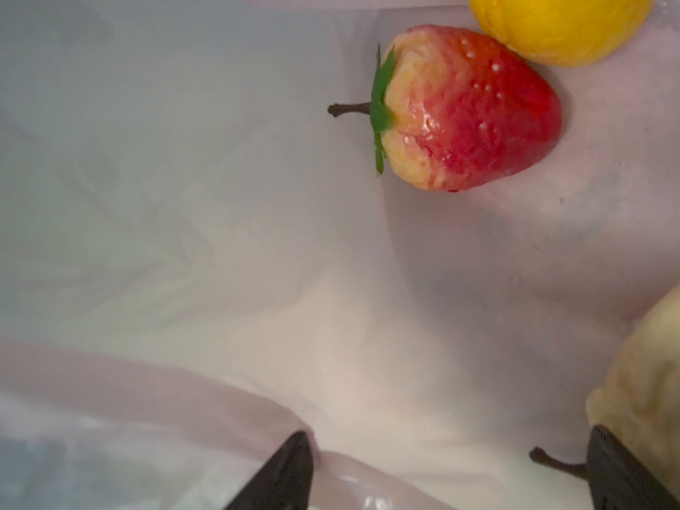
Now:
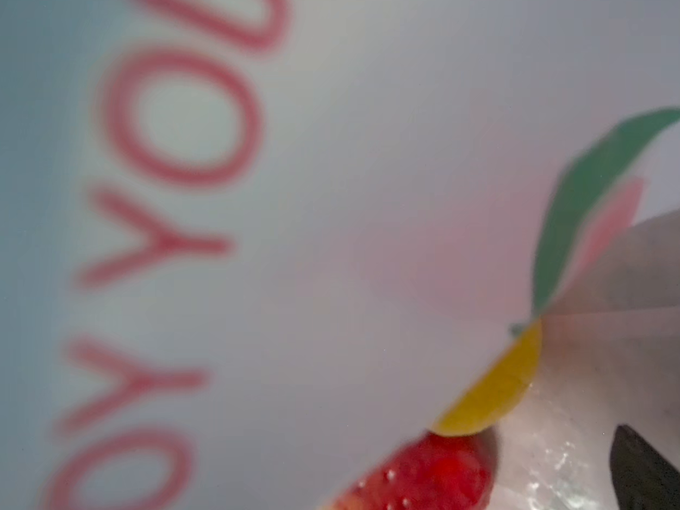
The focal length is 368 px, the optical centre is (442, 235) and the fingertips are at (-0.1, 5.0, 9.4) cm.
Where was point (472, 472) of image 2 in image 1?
[551, 115]
